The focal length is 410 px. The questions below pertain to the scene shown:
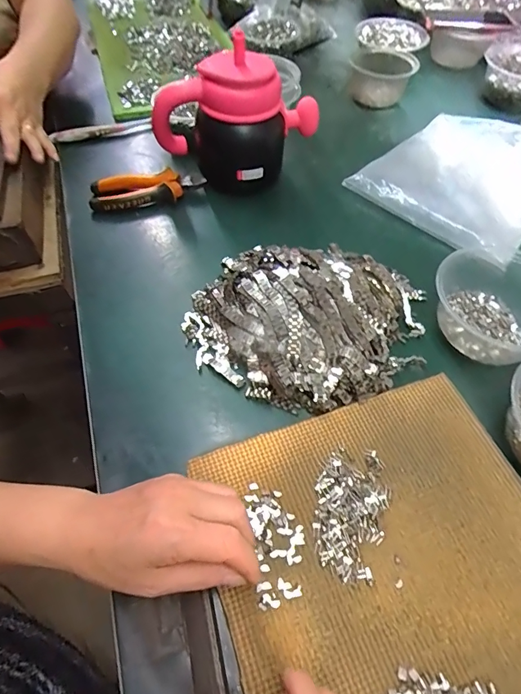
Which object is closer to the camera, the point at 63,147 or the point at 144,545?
the point at 144,545

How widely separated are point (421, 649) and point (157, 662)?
7.13 inches

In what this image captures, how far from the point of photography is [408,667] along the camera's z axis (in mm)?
277

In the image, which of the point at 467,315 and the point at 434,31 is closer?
the point at 467,315

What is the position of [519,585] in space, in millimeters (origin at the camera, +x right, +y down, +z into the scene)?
(194, 179, 310)

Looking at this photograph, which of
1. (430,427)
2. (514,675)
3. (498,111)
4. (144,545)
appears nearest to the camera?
(144,545)

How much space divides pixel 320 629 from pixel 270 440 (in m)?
0.142

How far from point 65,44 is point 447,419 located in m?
0.706

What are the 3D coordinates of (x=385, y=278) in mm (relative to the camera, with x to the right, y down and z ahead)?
(132, -73, 435)

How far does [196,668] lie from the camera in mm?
268

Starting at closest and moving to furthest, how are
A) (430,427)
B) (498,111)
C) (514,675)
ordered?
(514,675), (430,427), (498,111)

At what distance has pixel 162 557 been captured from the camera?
0.834 feet

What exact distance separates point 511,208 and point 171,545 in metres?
0.557

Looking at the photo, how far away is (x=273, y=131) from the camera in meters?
0.529

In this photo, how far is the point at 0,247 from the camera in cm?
45.3

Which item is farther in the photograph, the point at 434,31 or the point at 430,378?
the point at 434,31

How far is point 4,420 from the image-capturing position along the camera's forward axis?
1.138 meters

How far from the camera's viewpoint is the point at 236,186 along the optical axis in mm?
571

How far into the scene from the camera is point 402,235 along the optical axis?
1.843ft

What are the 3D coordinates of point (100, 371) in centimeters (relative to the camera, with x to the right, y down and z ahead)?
(-16.0, 2.5, 41.4)

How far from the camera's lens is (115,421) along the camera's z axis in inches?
15.08

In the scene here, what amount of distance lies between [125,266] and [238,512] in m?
0.339

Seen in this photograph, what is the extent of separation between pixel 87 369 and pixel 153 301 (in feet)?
0.350
